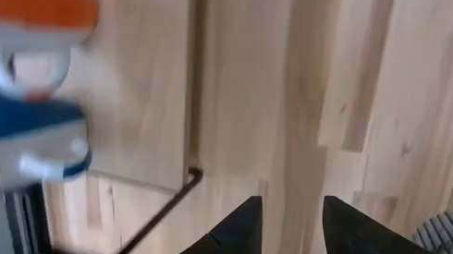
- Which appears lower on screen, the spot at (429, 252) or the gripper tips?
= the spot at (429, 252)
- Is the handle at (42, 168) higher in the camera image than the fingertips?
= yes
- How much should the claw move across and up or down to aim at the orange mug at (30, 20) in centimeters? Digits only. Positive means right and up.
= (-17.7, 7.5)
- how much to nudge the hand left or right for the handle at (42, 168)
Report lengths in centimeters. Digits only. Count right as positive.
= -19.0
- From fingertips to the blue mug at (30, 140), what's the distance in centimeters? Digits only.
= 23.7
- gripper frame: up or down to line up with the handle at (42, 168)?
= down
